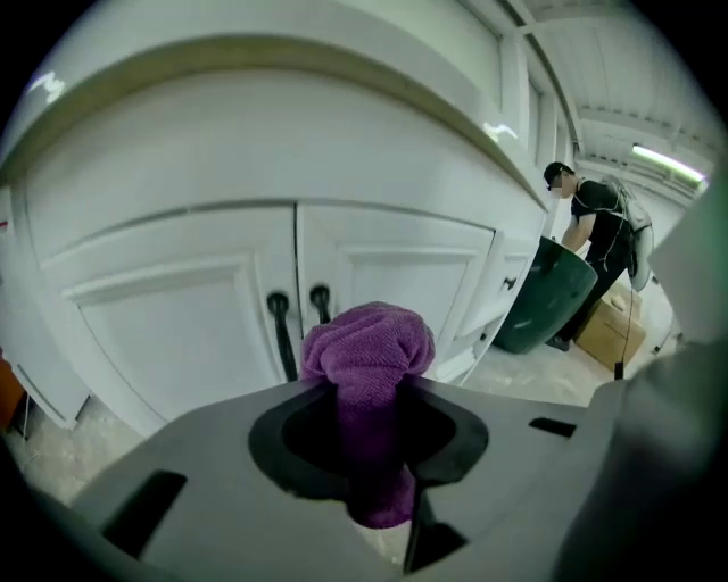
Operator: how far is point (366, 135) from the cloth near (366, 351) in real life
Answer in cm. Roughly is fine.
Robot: 15 cm
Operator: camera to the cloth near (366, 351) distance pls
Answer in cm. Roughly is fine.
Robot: 8 cm
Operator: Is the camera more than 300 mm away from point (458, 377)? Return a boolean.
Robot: True
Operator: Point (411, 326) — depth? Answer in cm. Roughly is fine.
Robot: 10 cm
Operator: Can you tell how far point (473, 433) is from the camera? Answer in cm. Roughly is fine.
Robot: 4 cm
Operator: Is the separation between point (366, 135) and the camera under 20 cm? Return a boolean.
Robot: True
